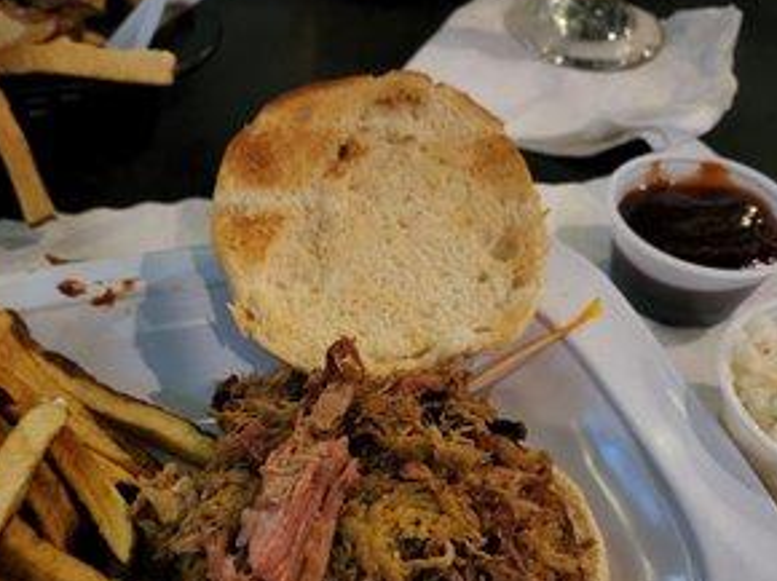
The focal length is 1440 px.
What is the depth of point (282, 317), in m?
0.398
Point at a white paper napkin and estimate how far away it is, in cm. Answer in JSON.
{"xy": [588, 95], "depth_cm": 50.2}
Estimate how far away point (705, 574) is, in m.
0.358
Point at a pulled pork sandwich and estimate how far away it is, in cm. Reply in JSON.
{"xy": [381, 555], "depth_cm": 31.5}
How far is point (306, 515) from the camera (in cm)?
32.0
